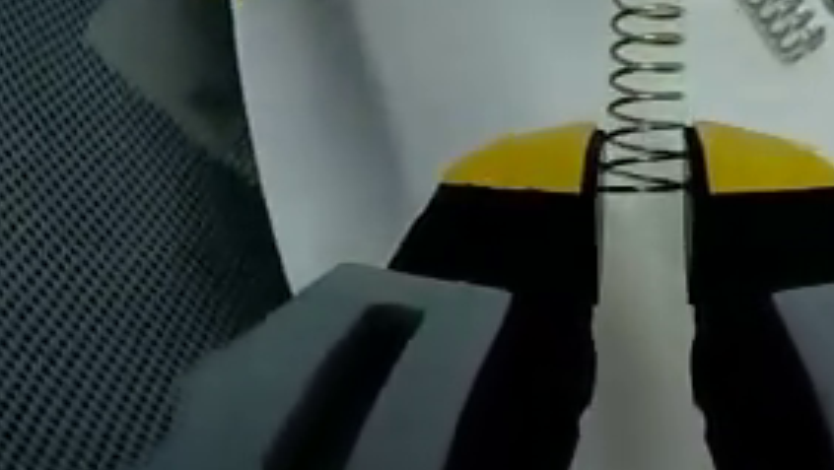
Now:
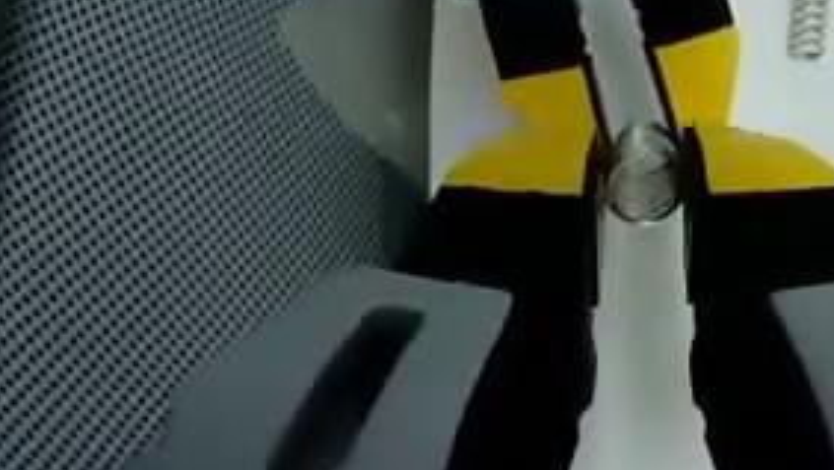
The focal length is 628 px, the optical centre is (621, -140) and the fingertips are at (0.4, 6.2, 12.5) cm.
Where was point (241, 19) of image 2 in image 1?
[44, 29]
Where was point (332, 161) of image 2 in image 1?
[167, 166]
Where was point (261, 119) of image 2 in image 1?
[81, 126]
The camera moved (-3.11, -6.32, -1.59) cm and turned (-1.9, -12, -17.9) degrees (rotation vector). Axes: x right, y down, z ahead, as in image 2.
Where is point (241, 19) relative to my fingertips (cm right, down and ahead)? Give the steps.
Same point in image 1: (44, 29)
Lens distortion: too large to triangulate
Estimated depth ≈ 18.6 cm
Right of the camera ≈ -13.3 cm
Down from the camera ≈ 5.6 cm
Offset = (right, down, depth) - fingertips = (-13.3, 5.6, 18.6) - (0.4, 6.2, 12.5) = (-13.7, -0.6, 6.1) cm
Would the fingertips close on that exact spot? no
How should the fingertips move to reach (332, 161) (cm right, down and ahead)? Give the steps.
Same point in image 1: (167, 166)
Lens distortion: too large to triangulate
Estimated depth ≈ 20.2 cm
Right of the camera ≈ -11.1 cm
Down from the camera ≈ 11.5 cm
Offset = (right, down, depth) - fingertips = (-11.1, 11.5, 20.2) - (0.4, 6.2, 12.5) = (-11.5, 5.3, 7.7) cm
Would the fingertips close on that exact spot? no
